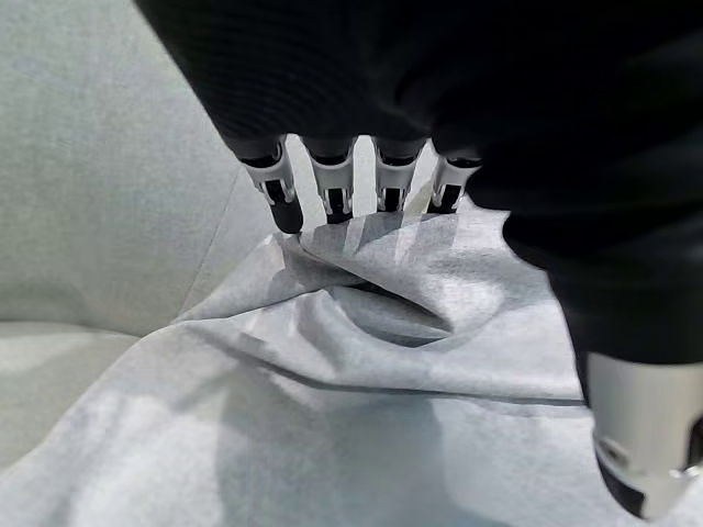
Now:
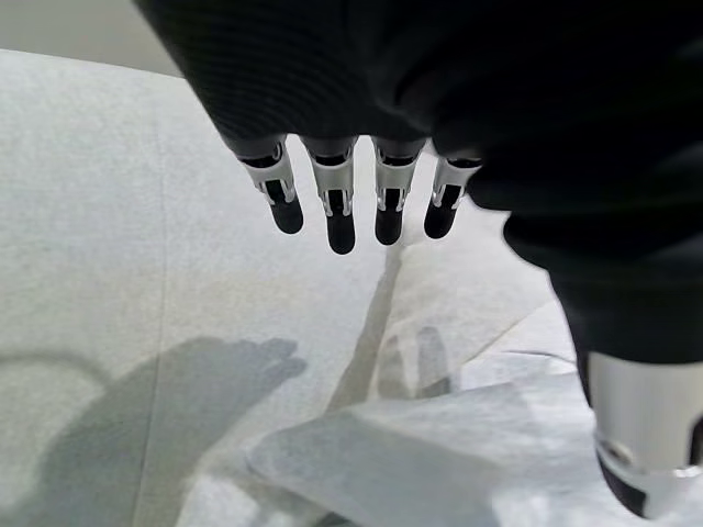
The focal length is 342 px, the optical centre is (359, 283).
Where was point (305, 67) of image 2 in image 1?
on the gripper
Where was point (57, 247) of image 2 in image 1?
[168, 67]
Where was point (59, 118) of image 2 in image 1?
out of view
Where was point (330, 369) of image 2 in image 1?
hidden
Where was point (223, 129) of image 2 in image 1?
on the gripper
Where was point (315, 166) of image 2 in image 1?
on the gripper
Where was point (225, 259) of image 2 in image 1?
hidden
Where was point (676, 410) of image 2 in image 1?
on the gripper
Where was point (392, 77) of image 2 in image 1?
on the gripper
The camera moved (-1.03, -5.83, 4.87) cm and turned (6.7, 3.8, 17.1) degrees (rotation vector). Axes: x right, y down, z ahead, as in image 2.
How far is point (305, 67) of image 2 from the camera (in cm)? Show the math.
In image 1: it moves with the camera, so can't triangulate
Depth ~ 6.3 cm
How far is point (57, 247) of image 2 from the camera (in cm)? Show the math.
In image 1: (168, 67)
Lens distortion: small
With the camera's turn undone = (168, 67) rotated by (-6.7, -3.8, -17.1) degrees = (99, 177)
Parallax in y = 177 - 247 = -70 px
Pixels from centre = 177 - 283 = -106 px
Depth = (focal length * move down - pixels from centre * move ahead) / parallax = (342 * (-5.83) - (-106) * 4.87) / (-70) = (-1993.86 - (-516.22)) / (-70) = -1477.64 / (-70) = 21.1 cm
